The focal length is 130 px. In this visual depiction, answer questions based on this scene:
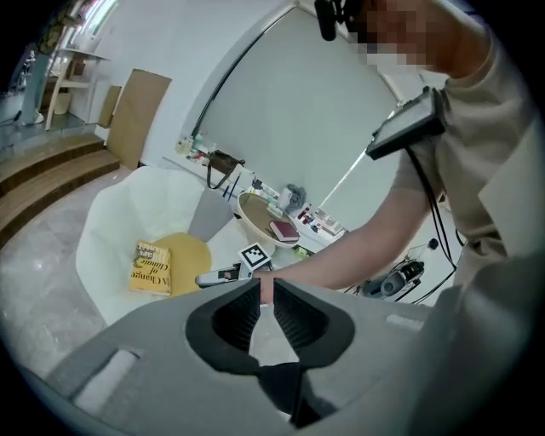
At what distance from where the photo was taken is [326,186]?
1479mm

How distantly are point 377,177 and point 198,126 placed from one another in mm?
2280

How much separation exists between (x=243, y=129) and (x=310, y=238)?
150.4 cm

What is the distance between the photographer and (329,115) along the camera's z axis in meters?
1.085

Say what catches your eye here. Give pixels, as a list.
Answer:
- book [152,267]

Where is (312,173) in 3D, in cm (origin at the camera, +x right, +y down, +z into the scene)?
(47.3, -50.0, 140.0)

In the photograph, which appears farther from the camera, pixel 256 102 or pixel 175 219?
pixel 256 102

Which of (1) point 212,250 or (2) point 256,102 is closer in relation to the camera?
(1) point 212,250

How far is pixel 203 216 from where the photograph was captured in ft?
2.460

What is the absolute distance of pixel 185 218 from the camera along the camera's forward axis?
2.240 feet

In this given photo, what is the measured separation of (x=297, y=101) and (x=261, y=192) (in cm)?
102.9

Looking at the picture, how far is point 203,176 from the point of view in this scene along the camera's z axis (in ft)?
3.638

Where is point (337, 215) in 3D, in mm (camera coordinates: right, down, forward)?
(928, -11, 1695)

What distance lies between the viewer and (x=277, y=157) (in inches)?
51.31

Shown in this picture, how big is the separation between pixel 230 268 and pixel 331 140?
154.2 centimetres

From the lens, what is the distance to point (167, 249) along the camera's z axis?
0.511 meters

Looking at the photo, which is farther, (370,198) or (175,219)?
(370,198)

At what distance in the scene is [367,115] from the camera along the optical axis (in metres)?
1.051
